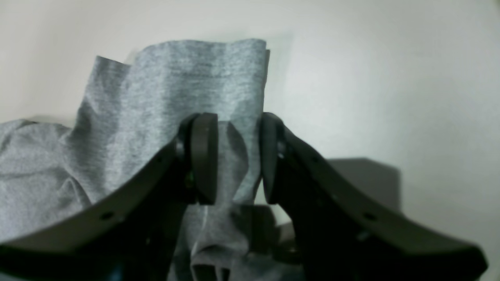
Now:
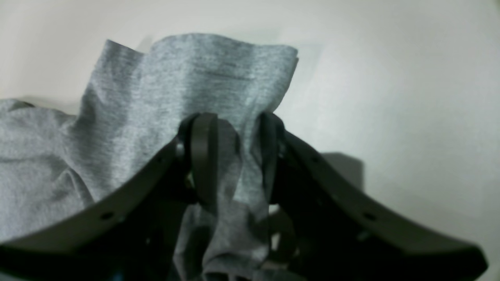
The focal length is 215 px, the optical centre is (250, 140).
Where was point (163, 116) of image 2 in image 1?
[148, 119]
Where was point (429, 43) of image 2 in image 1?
[397, 20]
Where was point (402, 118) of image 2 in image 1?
[377, 97]
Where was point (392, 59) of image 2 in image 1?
[361, 40]
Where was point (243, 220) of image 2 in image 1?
[228, 212]
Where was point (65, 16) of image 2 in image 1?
[62, 39]
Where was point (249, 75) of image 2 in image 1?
[225, 72]
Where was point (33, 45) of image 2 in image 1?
[35, 69]
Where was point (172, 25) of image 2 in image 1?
[154, 35]
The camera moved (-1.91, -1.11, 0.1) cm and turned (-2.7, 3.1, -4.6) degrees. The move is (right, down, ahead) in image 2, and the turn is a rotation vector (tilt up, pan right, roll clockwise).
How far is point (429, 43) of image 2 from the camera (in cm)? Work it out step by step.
In image 1: (397, 20)
Lens distortion: small
With the camera's turn undone = (397, 20) rotated by (2.7, -3.1, 4.6) degrees = (393, 23)
Disparity in x = 393 - 429 = -36 px
Pixels from centre = 393 - 250 = 143 px
Depth = (focal length × move right - pixels from centre × move ahead) / disparity = (215 × (-1.91) - 143 × 0.1) / (-36) = (-410.65 - 14.3) / (-36) = -424.95 / (-36) = 11.8 cm
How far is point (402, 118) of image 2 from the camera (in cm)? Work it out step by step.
In image 1: (377, 97)
Lens distortion: small
With the camera's turn undone = (377, 97) rotated by (2.7, -3.1, 4.6) degrees = (366, 98)
Disparity in x = 366 - 402 = -36 px
Pixels from centre = 366 - 250 = 116 px
Depth = (focal length × move right - pixels from centre × move ahead) / disparity = (215 × (-1.91) - 116 × 0.1) / (-36) = (-410.65 - 11.6) / (-36) = -422.25 / (-36) = 11.7 cm
